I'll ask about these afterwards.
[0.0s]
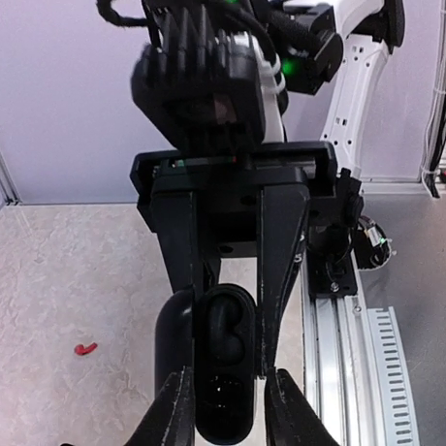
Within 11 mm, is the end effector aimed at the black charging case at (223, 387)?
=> no
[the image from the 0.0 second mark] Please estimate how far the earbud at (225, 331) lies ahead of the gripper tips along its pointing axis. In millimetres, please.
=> 26 mm
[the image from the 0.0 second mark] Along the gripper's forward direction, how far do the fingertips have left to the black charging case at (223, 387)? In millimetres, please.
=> 14 mm
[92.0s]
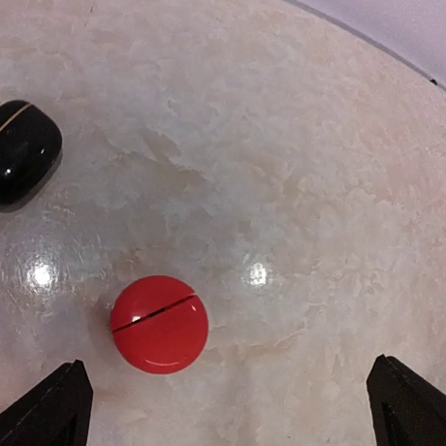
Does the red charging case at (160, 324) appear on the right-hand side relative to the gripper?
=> no
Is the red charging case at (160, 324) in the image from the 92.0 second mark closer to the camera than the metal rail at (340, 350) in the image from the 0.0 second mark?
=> yes
